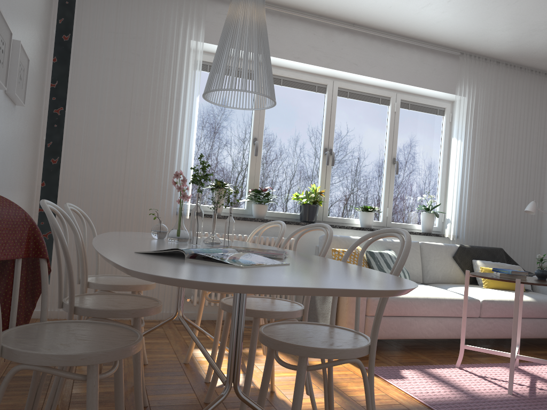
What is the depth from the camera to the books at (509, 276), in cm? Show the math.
Opposite edges: (495, 276), (526, 276)
Physical size across the view: about 20.8 cm
Size in pixels = 526 - 495 = 31 px
Focal length: about 470 px
Depth = focal length * physical size / size in pixels = 470 * 20.8 / 31 = 315.4 cm
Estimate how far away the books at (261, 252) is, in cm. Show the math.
Opposite edges: (214, 248), (287, 255)
Physical size across the view: about 27.8 cm
Size in pixels = sqrt((287 - 214)^2 + (255 - 248)^2) = 73 px
Depth = focal length * physical size / size in pixels = 470 * 27.8 / 73 = 179.0 cm
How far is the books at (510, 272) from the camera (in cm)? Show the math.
Opposite edges: (492, 270), (528, 273)
Physical size across the view: about 23.9 cm
Size in pixels = sqrt((528 - 492)^2 + (273 - 270)^2) = 36 px
Depth = focal length * physical size / size in pixels = 470 * 23.9 / 36 = 312.0 cm
